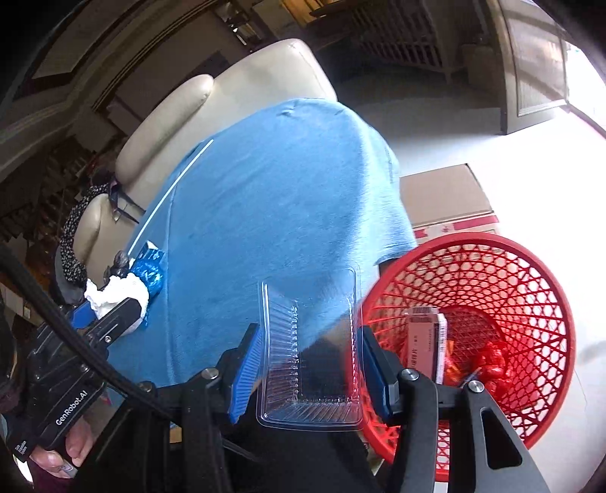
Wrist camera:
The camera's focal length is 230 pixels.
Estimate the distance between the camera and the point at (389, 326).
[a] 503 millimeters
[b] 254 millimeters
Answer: b
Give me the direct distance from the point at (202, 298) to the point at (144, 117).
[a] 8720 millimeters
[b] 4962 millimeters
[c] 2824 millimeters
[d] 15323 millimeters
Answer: b
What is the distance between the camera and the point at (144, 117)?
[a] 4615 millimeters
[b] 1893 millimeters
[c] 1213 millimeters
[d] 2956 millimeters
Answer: d
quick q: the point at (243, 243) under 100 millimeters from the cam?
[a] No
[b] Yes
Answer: a
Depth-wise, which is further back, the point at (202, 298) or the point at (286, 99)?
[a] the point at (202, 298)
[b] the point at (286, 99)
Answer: b
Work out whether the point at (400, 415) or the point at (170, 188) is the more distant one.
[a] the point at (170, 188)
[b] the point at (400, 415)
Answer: a
